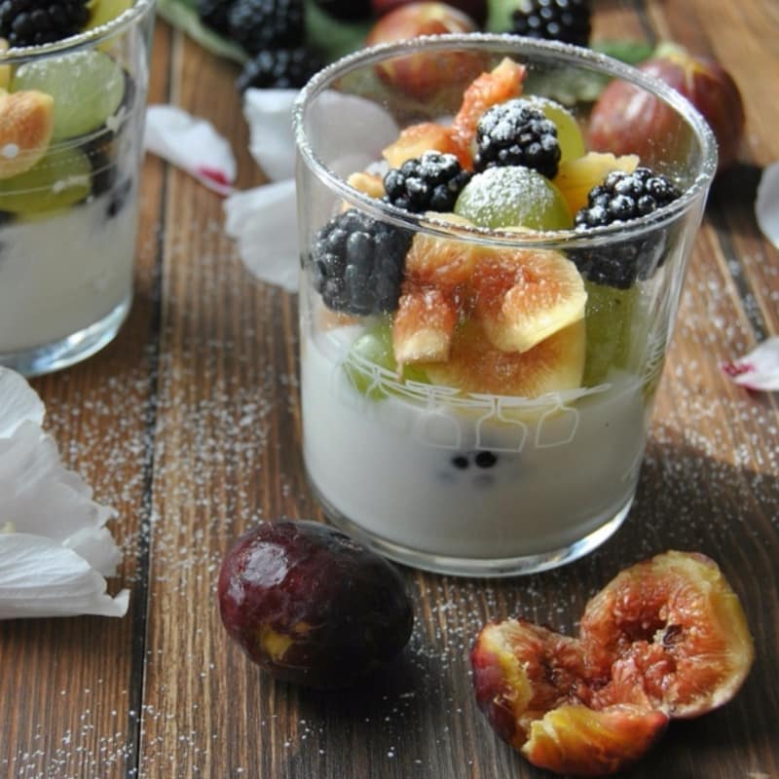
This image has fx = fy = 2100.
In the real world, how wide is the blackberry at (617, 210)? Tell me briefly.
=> The width of the blackberry at (617, 210) is 2.4cm.
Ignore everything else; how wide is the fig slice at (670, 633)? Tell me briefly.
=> The estimated width of the fig slice at (670, 633) is 3.3cm.
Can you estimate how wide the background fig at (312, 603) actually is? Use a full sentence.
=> A gripper closing on the background fig at (312, 603) needs an opening of about 3.0cm.
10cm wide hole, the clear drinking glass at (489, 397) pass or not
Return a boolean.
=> true
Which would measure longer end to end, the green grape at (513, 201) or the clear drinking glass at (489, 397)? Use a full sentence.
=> The larger object between the green grape at (513, 201) and the clear drinking glass at (489, 397) turns out to be the clear drinking glass.
